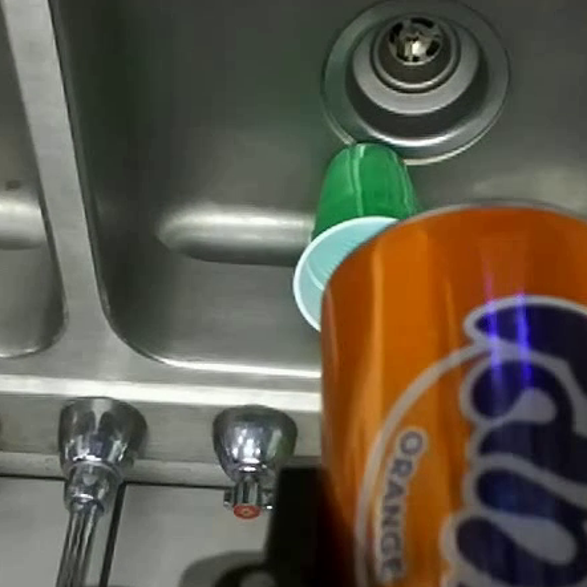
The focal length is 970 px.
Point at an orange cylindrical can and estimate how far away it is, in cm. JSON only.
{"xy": [503, 529], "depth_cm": 12.8}
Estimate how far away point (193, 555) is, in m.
0.691
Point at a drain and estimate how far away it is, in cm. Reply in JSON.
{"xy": [415, 67], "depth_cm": 63.7}
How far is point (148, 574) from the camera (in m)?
0.679
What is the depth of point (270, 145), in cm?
63.0
